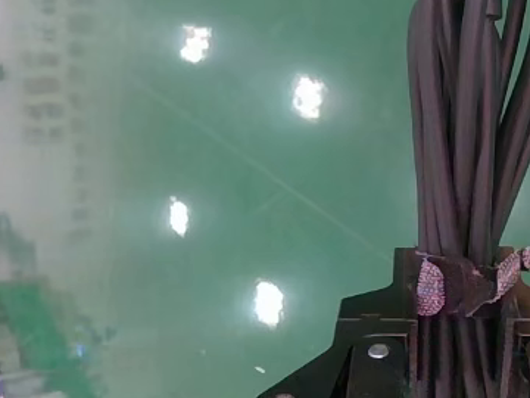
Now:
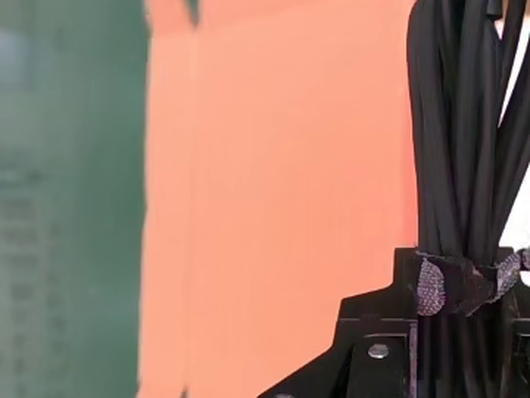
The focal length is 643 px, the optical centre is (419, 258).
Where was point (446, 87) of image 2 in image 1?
moved
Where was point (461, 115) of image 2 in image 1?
moved
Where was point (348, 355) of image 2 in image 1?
on the gripper
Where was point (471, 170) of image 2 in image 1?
moved
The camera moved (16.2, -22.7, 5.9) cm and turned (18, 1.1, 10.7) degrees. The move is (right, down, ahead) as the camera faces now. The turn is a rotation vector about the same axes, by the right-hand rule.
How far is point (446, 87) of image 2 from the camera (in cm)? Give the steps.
In image 1: it moved, so can't triangulate
Depth by eye ≈ 13.6 cm
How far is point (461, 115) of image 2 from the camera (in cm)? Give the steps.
In image 1: it moved, so can't triangulate
Depth by eye ≈ 13.3 cm
